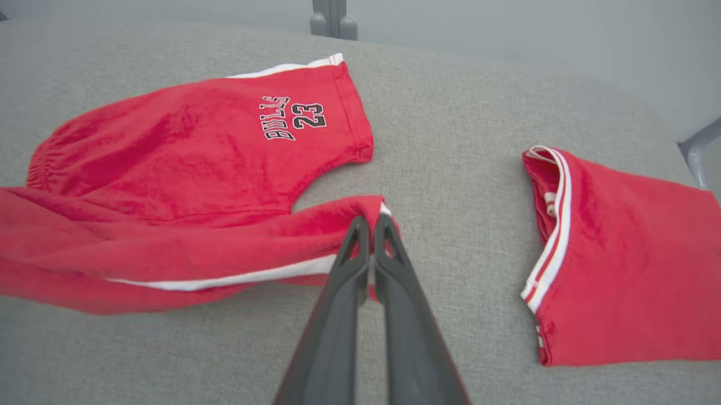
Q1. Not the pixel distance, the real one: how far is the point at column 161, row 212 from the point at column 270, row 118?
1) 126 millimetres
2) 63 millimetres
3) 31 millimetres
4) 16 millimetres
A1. 1

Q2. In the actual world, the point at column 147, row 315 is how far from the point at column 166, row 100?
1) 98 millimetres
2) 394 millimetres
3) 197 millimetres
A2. 3

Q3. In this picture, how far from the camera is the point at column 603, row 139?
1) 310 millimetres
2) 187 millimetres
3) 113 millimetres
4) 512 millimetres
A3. 1

